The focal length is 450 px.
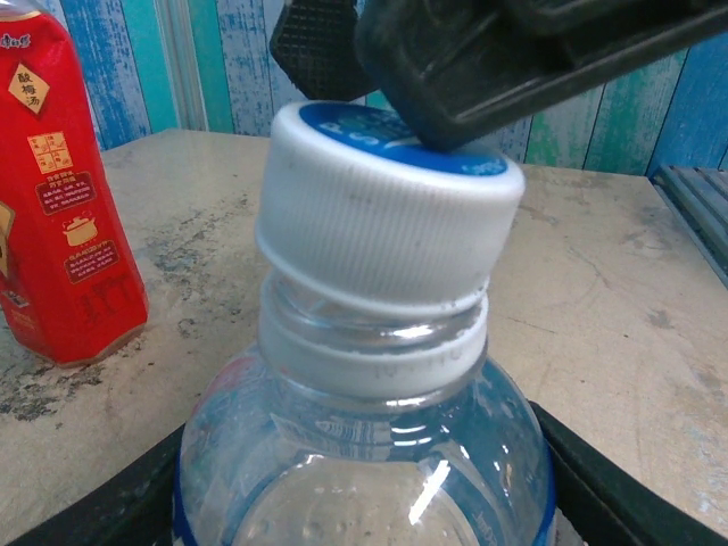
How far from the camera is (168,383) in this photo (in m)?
0.240

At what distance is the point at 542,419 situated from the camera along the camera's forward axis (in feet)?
0.278

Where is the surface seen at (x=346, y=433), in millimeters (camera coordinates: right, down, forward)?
(-3, 26, 71)

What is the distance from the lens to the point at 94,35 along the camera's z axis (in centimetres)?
58.7

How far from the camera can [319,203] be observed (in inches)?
2.37

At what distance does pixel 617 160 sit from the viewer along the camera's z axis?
610 millimetres

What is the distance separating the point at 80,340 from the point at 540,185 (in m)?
0.475

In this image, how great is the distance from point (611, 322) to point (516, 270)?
0.080 metres

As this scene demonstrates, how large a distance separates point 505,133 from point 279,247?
639mm

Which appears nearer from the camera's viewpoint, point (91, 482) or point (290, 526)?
point (290, 526)

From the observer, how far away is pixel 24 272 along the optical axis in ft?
0.703

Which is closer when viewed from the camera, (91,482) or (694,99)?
(91,482)

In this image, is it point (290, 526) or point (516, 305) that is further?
point (516, 305)

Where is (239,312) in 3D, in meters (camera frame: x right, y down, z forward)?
(-0.084, 0.026, 0.296)

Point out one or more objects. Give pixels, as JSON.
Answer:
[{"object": "clear bottle", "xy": [364, 456]}]

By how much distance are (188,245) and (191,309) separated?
0.325ft

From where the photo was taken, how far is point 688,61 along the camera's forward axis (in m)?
0.532

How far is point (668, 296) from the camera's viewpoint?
32.0 cm
